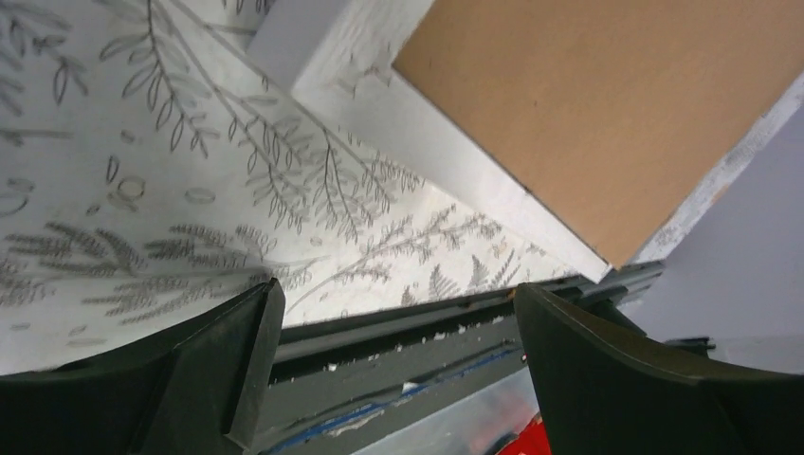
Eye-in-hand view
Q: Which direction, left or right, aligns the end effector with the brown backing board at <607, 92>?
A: Right
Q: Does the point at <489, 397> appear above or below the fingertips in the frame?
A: Below
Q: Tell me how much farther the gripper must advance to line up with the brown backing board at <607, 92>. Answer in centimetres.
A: 6 centimetres
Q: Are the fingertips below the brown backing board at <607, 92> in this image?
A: Yes
